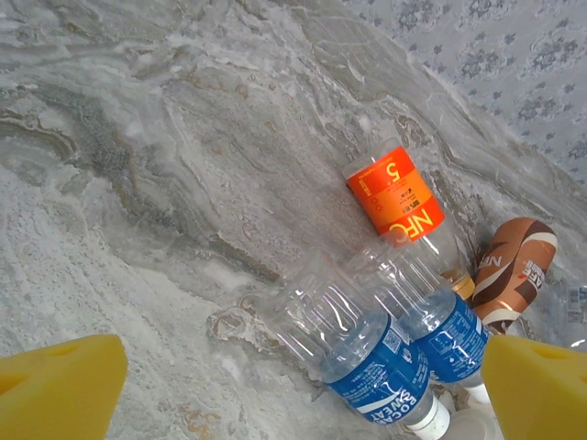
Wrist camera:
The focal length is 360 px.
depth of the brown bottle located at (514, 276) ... 0.342 meters
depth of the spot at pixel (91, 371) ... 0.080 meters
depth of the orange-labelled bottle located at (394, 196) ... 0.304 meters
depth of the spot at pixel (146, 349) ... 0.232 meters
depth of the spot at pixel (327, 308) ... 0.233 meters
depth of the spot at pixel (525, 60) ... 0.473 meters
